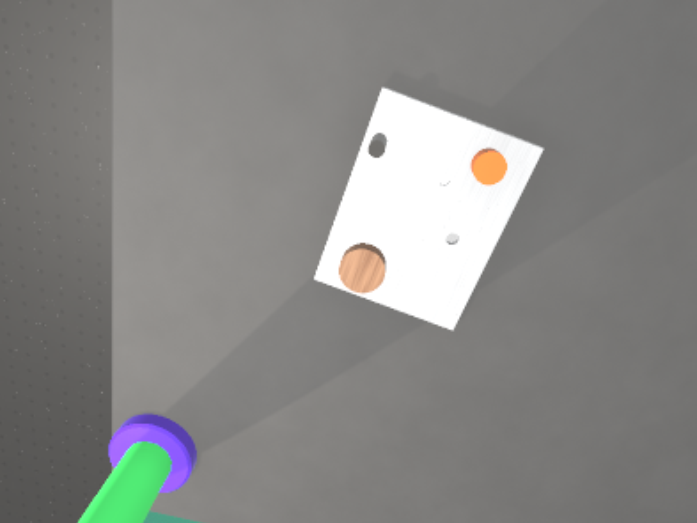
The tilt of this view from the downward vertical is 19 deg.
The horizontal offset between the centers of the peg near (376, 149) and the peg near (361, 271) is 10.1 centimetres.
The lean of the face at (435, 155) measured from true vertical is 90 deg.
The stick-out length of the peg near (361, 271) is 1.6 centimetres.
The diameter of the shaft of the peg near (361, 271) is 3.8 centimetres.
